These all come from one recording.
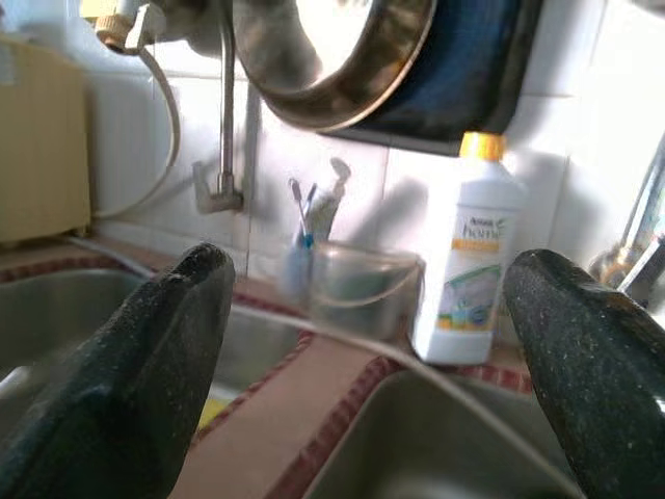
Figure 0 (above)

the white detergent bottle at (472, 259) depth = 39.6 centimetres.
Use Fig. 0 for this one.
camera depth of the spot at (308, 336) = 45.5 centimetres.
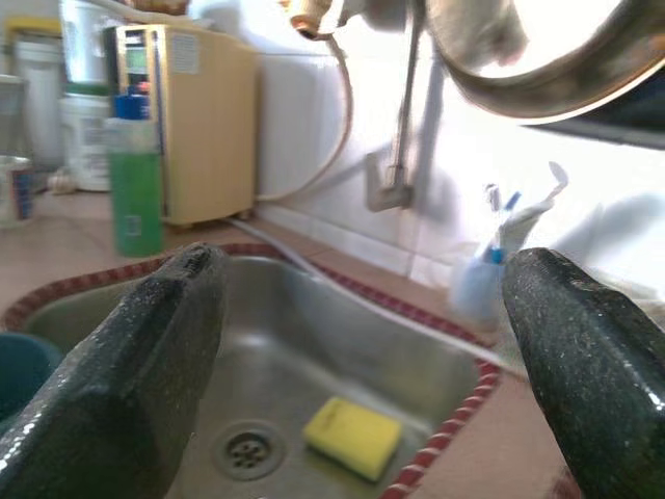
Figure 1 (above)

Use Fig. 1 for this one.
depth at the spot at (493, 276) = 42.3 centimetres.
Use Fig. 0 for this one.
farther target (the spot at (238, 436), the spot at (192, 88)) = The spot at (192, 88).
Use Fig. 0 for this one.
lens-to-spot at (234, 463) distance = 27.2 centimetres.
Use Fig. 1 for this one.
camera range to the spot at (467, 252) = 44.6 centimetres.
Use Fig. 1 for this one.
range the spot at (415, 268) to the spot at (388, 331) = 11.0 centimetres.
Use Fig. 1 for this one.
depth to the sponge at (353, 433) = 47.1 centimetres.
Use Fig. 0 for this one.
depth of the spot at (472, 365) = 42.9 centimetres.
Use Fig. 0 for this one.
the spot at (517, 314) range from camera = 9.3 centimetres.
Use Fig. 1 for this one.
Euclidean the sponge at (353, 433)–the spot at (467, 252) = 24.0 centimetres.
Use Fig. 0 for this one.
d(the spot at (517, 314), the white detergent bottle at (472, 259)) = 31.6 centimetres.
